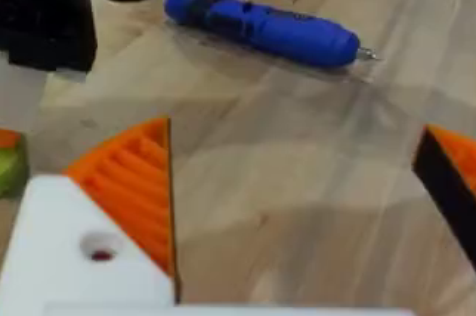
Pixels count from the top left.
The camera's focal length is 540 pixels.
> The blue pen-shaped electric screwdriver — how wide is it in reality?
43 mm.
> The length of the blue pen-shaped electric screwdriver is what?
231 mm.
